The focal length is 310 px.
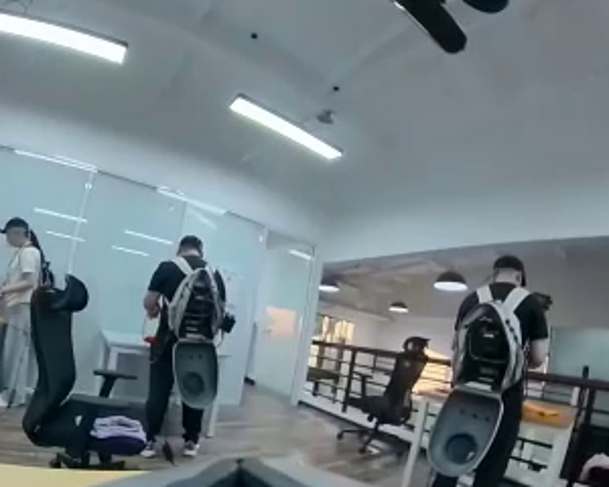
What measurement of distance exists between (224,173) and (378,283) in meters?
3.27

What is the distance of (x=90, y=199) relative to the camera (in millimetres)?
2509

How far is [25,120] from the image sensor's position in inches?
85.77

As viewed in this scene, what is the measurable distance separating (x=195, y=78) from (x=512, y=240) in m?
3.44

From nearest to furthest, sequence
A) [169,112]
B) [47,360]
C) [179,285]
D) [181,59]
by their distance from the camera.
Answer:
[47,360] < [179,285] < [181,59] < [169,112]

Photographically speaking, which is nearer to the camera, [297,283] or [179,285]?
[179,285]

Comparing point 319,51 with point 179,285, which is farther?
point 319,51

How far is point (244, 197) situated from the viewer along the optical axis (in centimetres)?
369.0

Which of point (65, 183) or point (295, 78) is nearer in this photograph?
point (65, 183)

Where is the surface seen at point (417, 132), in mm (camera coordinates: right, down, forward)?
(1365, -1347, 3751)

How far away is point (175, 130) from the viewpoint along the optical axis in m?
3.22

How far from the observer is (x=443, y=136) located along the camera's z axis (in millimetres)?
3703

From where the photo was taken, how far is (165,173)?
3069mm

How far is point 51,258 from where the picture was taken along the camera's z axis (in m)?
2.18

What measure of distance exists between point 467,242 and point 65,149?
4.04m

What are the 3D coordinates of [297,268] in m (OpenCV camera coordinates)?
(-0.092, 0.346, 4.274)

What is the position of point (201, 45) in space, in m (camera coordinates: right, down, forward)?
(-0.802, -1.778, 2.466)

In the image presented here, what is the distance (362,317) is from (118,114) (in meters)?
4.68

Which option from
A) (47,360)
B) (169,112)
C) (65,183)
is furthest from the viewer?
(169,112)

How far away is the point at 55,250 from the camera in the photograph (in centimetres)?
221.4

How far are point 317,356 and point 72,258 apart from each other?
3660 mm

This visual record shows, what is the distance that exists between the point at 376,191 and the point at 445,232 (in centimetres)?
115.8

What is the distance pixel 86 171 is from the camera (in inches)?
99.26
